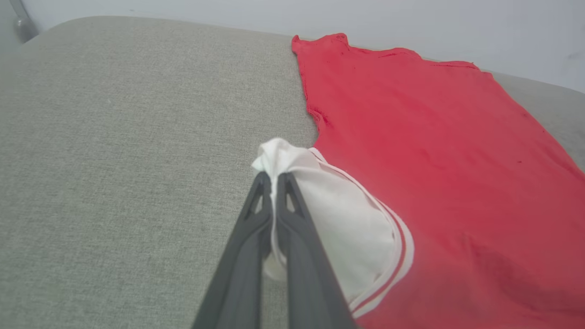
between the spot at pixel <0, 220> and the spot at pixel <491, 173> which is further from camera The spot at pixel <491, 173>.
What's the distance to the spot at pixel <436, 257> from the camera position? 202 mm.
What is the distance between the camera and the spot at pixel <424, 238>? 211 mm.
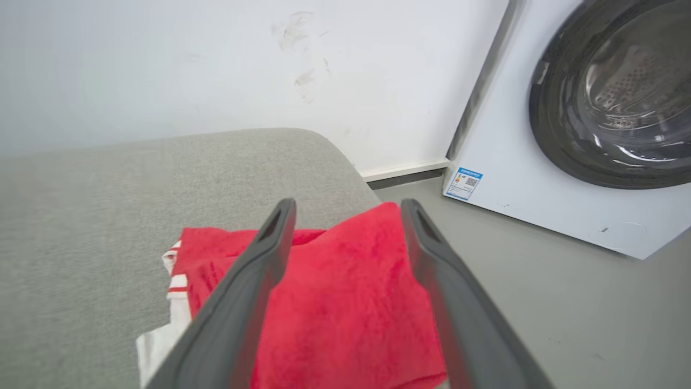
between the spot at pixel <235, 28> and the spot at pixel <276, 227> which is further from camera The spot at pixel <235, 28>.
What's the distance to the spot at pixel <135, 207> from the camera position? 247 mm.
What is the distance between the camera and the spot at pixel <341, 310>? 170 mm.
